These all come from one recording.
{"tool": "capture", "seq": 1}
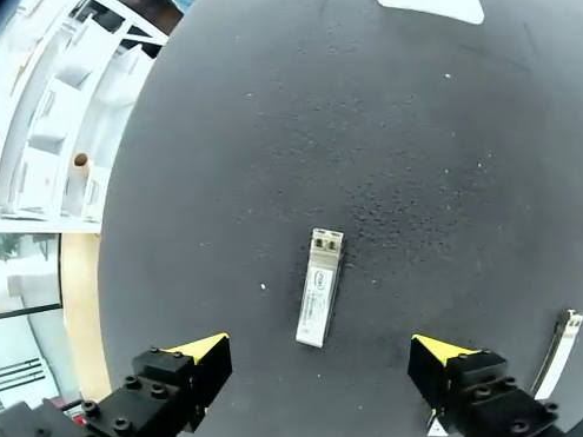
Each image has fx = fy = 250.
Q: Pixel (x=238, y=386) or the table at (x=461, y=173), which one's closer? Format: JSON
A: {"answer": "table at (x=461, y=173)"}
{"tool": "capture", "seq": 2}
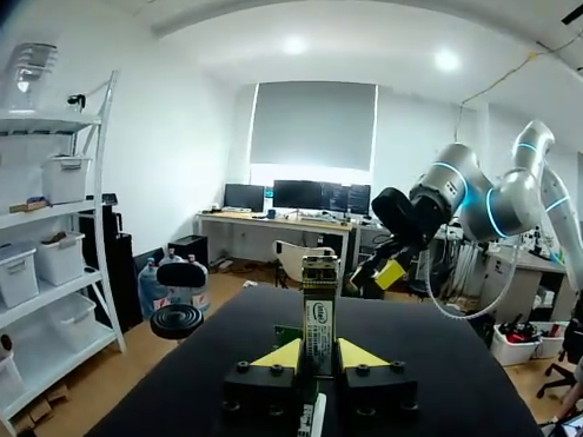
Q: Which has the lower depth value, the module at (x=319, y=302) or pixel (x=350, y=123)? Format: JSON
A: {"answer": "module at (x=319, y=302)"}
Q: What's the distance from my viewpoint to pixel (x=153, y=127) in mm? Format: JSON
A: {"answer_mm": 2058}
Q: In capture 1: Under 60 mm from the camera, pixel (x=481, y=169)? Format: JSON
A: {"answer": false}
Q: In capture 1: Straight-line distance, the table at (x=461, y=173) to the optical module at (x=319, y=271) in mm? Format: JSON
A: {"answer_mm": 86}
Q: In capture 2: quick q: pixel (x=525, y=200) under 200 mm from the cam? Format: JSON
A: {"answer": false}
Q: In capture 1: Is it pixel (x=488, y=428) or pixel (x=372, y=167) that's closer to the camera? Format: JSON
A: {"answer": "pixel (x=488, y=428)"}
